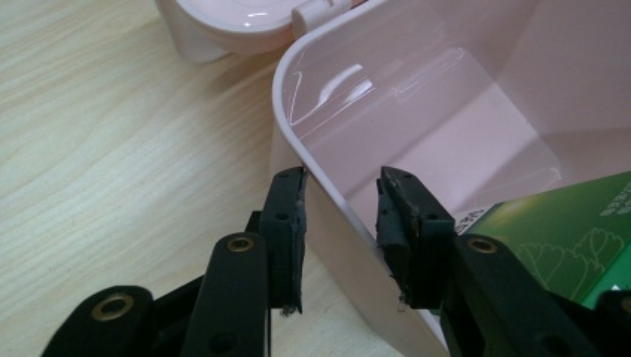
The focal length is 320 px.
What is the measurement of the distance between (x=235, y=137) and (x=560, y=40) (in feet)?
0.76

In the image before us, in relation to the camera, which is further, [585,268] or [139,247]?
[139,247]

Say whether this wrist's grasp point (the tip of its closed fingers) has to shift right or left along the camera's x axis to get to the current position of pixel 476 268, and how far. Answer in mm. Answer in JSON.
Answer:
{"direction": "right", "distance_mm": 23}

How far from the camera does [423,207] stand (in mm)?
82

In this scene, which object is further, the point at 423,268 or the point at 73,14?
the point at 73,14

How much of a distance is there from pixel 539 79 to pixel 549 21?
0.137 ft

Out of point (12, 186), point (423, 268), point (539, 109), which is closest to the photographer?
point (423, 268)

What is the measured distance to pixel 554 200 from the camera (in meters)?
0.12

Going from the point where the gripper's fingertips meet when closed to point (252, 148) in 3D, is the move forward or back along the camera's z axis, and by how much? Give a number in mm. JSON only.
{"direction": "forward", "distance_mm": 110}

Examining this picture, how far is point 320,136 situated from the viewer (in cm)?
23.2

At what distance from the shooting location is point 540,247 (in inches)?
3.80

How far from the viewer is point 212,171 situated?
8.47 inches

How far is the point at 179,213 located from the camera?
206mm

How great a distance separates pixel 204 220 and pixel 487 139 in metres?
0.22

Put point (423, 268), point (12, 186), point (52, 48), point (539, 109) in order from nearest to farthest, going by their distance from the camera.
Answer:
point (423, 268)
point (12, 186)
point (52, 48)
point (539, 109)

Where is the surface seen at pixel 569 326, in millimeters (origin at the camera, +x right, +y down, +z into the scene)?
(41, 24, 51)

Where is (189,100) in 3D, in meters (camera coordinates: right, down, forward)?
(-0.087, -0.054, 0.223)

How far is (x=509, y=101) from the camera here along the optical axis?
27.0 centimetres

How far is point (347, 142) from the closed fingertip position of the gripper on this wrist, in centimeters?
12.7

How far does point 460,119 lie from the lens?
0.26 metres

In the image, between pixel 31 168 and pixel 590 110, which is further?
pixel 590 110

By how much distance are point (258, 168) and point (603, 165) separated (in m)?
0.25

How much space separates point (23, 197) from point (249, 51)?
0.18 meters

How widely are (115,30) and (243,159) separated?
129 millimetres

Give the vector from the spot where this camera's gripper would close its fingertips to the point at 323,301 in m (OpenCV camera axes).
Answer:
(-0.004, 0.072, 0.096)

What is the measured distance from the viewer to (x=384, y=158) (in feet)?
0.78

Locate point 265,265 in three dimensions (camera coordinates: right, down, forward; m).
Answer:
(-0.010, 0.017, 0.065)
